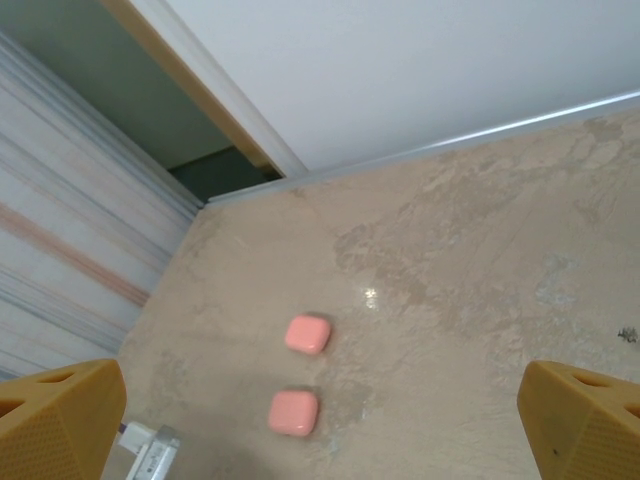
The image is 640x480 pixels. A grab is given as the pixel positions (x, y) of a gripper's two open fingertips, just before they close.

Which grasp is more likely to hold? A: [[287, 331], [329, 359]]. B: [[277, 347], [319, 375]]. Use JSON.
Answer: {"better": "A", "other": "slips"}

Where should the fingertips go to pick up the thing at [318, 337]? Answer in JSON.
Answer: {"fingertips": [[300, 361], [322, 313]]}

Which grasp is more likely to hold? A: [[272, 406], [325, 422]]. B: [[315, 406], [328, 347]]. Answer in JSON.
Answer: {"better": "A", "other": "finger_hits_object"}

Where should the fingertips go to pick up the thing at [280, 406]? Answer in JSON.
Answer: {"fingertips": [[290, 448], [304, 384]]}

